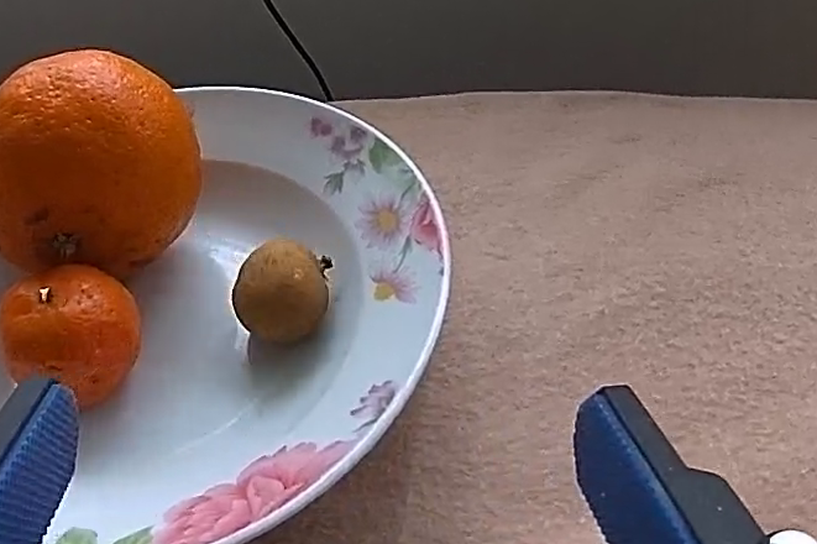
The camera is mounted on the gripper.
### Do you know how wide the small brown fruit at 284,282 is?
~0.026 m.

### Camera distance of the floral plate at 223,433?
~0.194 m.

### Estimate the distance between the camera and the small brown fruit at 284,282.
~0.202 m.

